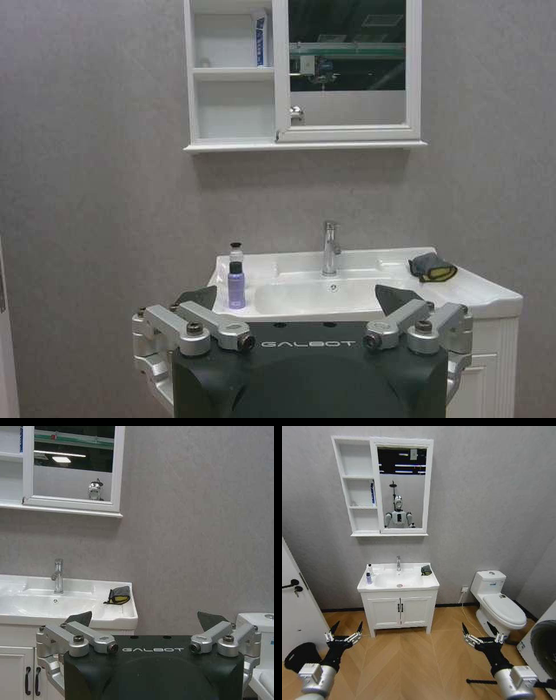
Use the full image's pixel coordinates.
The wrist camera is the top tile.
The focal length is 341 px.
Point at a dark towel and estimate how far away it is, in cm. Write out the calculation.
Location: (432, 267)
Edge pixels: (409, 267), (456, 267)
Apparent size = 456 - 409 = 47 px
Actual size: about 14.8 cm
Depth = focal length * actual size / apparent size = 341 * 14.8 / 47 = 107.4 cm
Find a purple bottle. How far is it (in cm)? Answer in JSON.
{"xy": [235, 285], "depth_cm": 89.0}
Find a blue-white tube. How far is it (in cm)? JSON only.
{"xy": [260, 39], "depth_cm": 113.1}
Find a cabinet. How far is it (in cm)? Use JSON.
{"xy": [228, 103], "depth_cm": 117.4}
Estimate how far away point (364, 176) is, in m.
1.23
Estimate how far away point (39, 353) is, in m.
1.23
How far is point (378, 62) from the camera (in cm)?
110.9
